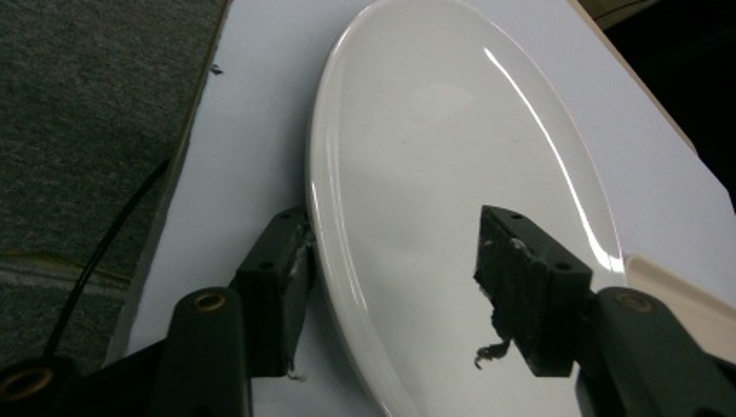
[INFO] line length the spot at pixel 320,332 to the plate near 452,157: 0.10 m
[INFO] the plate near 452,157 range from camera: 0.16 m
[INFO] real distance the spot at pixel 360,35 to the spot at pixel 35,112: 0.63 m
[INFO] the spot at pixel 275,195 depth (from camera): 0.10 m
